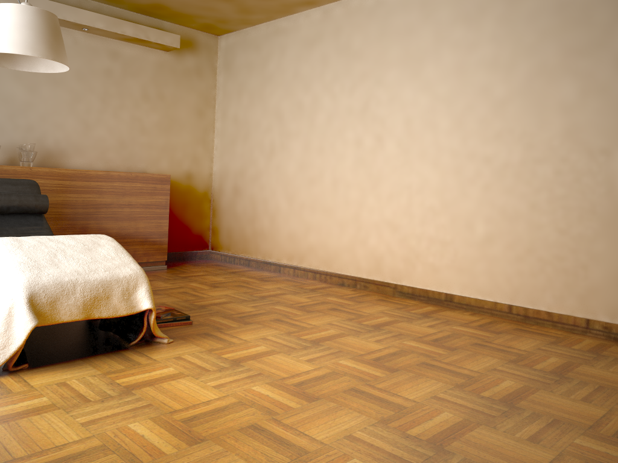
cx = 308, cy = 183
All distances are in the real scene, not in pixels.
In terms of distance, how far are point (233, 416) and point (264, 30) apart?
168 inches

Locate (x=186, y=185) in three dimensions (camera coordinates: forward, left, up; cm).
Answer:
(567, 130, -3)

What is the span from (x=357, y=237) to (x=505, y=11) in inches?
80.1

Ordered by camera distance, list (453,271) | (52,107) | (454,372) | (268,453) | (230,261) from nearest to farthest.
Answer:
(268,453) → (454,372) → (453,271) → (52,107) → (230,261)

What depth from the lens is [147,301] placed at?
8.30ft

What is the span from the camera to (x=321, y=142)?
477 centimetres

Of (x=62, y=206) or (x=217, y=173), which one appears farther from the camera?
(x=217, y=173)

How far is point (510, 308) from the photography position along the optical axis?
3504 millimetres

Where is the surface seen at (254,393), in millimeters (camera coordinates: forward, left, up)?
(2067, 212, -814)

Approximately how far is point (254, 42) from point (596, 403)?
4445mm

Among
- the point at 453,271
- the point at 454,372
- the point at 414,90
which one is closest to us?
the point at 454,372

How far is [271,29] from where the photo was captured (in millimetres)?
5308

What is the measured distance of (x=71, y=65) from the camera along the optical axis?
15.8 feet

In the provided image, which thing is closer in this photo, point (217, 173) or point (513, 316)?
point (513, 316)

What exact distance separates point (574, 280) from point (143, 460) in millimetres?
2705

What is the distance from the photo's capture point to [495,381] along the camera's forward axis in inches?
90.7

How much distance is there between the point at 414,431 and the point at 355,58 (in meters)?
3.33

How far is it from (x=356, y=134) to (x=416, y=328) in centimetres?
185

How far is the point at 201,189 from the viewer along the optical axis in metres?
5.81

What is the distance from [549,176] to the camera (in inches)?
132

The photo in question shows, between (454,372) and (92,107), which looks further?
(92,107)

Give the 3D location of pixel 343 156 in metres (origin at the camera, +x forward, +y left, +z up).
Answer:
(4.58, -0.30, 0.23)

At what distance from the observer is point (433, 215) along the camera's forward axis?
3938 mm
